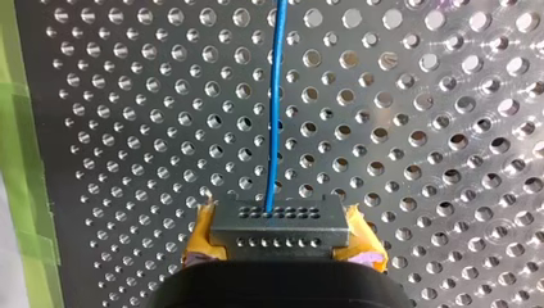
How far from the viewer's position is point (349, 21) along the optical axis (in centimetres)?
20.0

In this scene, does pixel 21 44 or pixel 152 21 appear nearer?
pixel 152 21

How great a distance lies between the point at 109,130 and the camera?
26.6 cm

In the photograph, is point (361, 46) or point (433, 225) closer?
point (361, 46)

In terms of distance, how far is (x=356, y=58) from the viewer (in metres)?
0.206

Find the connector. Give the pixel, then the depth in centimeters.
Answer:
(279,222), 11.2 centimeters

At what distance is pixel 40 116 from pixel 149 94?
9.4cm

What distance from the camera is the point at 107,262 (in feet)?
1.035

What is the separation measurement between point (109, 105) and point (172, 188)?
69mm

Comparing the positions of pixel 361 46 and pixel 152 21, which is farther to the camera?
pixel 152 21

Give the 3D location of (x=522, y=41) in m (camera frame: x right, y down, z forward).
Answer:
(0.118, -0.058, 0.183)

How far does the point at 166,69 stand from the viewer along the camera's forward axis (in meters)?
0.239

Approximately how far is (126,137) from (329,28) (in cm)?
15.3

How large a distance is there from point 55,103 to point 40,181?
2.80 inches

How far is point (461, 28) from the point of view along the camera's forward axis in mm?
188

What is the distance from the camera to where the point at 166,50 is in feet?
0.766

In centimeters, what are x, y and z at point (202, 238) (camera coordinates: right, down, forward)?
(-2.2, 2.2, 11.7)

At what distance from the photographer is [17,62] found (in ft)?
0.873
